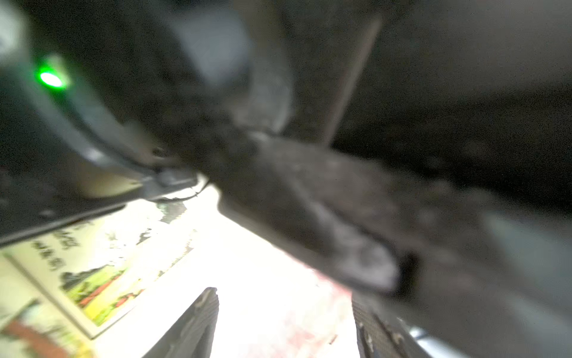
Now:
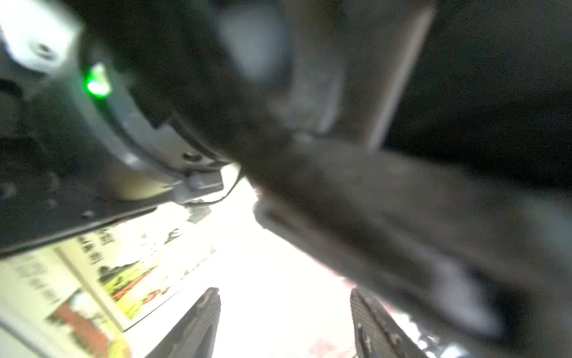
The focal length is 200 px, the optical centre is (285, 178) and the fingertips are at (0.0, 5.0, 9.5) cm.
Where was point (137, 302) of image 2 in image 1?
[107, 307]
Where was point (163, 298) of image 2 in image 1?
[136, 301]
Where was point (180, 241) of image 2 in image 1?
[154, 241]
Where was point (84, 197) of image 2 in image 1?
[41, 195]
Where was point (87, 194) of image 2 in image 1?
[45, 192]
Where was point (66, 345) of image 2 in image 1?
out of view
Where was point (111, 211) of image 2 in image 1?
[74, 210]
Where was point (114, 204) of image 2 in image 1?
[77, 203]
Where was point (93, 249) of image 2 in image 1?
[54, 255]
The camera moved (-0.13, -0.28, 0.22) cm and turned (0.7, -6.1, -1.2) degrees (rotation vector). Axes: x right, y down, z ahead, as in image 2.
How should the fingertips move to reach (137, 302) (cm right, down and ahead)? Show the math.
In image 1: (107, 307)
Lens distortion: small
Corrected for the turn = (107, 307) rotated by (-0.7, 6.1, 1.2) degrees = (138, 296)
Parallax in y = 296 - 302 = -6 px, too small to triangulate
Depth ~ 17.8 cm
Right of the camera ~ -13.2 cm
Down from the camera ~ 10.3 cm
Offset = (right, down, depth) - fingertips = (-13.2, 10.3, 17.8) - (0.0, 5.0, 9.5) = (-13.2, 5.3, 8.3) cm
If I closed now, would that point be between the fingertips? no
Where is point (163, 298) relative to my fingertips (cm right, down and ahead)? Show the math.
In image 1: (136, 301)
Lens distortion: small
Corrected for the turn = (136, 301) rotated by (-0.7, 6.1, 1.2) degrees = (164, 293)
Parallax in y = 293 - 298 = -5 px, too small to triangulate
Depth ~ 18.4 cm
Right of the camera ~ -11.2 cm
Down from the camera ~ 10.4 cm
Offset = (right, down, depth) - fingertips = (-11.2, 10.4, 18.4) - (0.0, 5.0, 9.5) = (-11.2, 5.4, 8.9) cm
If I closed now, would that point be between the fingertips? no
